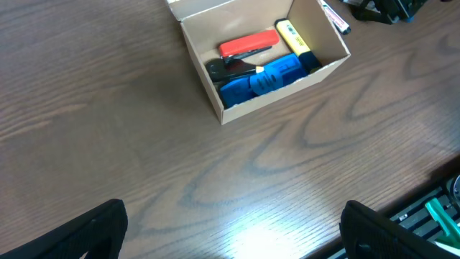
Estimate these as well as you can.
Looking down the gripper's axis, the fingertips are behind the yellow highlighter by 36.2 centimeters.
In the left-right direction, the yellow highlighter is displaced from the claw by 9.3 centimeters right.
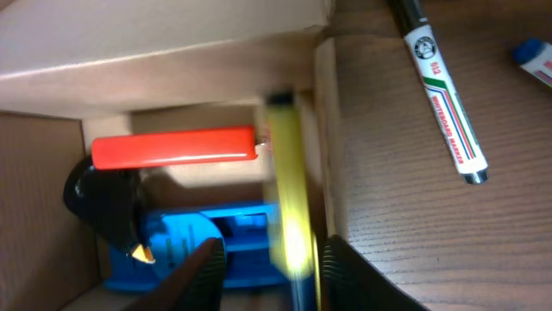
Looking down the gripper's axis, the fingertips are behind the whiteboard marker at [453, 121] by 8.8 centimeters.
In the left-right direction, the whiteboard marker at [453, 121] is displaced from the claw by 10.7 centimeters right.
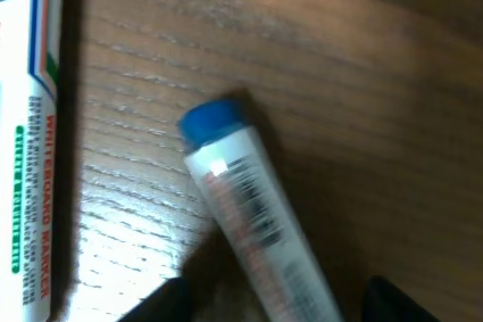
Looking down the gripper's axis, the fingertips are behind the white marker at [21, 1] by 1.3 centimeters.
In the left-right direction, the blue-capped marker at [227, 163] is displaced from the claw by 1.0 centimeters left.
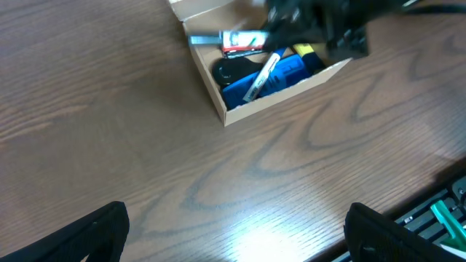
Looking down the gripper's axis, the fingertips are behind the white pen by 28.9 centimeters.
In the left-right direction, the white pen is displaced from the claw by 3.2 centimeters right.
